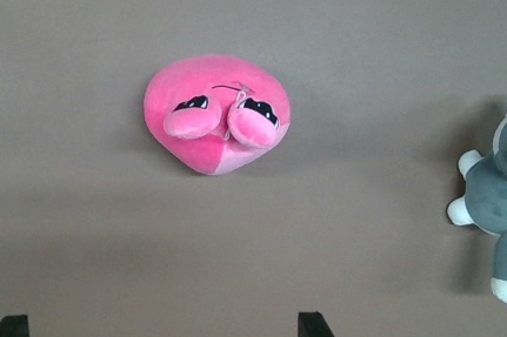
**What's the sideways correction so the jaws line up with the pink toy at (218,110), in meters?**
right by 0.038 meters

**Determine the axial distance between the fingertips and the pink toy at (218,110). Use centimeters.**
31.1 centimeters

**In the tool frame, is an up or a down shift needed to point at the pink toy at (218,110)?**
up

